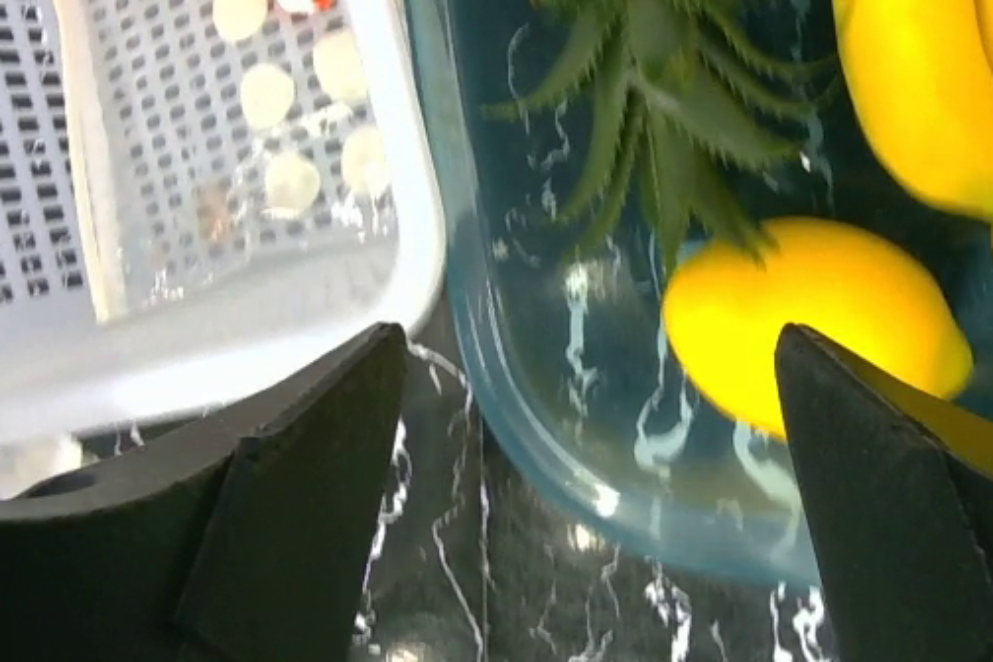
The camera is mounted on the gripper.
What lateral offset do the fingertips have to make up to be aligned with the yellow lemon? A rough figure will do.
7cm right.

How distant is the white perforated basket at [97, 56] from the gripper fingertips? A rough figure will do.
33cm.

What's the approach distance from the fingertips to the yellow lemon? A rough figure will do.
5cm.

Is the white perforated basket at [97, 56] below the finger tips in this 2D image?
No.

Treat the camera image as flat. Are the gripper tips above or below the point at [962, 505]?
Above.

